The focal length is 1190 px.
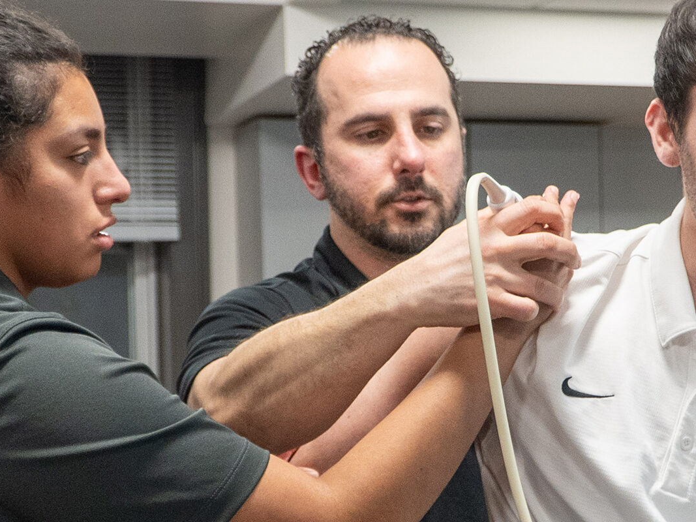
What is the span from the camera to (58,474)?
1017mm

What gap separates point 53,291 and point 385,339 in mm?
3167

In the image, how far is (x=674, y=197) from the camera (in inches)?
162

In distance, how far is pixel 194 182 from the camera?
4148mm

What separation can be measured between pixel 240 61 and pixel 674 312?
8.56 ft

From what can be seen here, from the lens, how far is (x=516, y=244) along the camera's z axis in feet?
3.45

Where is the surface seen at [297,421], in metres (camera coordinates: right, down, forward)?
(-0.05, 0.16, 1.18)

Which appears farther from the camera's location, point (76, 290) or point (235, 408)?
point (76, 290)

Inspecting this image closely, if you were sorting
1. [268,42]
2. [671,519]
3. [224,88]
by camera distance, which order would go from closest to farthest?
1. [671,519]
2. [268,42]
3. [224,88]

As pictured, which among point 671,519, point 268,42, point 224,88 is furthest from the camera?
point 224,88

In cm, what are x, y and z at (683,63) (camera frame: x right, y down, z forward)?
(33, -19, 113)

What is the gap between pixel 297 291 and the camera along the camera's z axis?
5.15 feet

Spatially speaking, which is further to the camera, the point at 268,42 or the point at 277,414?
the point at 268,42

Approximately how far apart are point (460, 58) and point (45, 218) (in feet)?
7.40

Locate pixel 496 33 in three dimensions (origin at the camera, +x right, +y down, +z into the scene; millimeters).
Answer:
(416, -636, 3291)

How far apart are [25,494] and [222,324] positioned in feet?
1.59

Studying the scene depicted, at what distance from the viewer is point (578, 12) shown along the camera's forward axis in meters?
3.36

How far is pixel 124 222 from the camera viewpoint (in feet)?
13.4

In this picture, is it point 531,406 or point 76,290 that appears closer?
point 531,406

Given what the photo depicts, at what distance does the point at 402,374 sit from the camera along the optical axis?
127 cm

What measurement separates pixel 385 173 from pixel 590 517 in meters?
0.58

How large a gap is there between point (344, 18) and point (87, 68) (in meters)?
1.89

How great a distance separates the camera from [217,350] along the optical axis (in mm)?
1434
